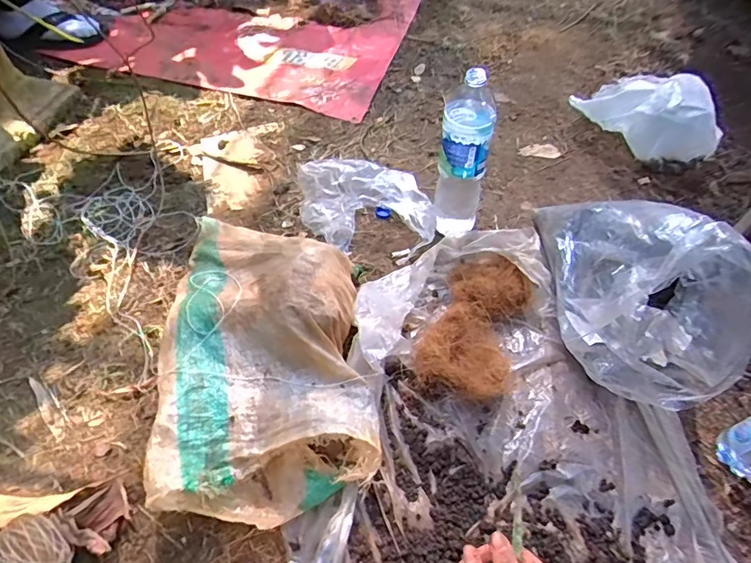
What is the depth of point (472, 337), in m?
0.743
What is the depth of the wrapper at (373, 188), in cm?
91.8
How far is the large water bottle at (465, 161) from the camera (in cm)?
86.5
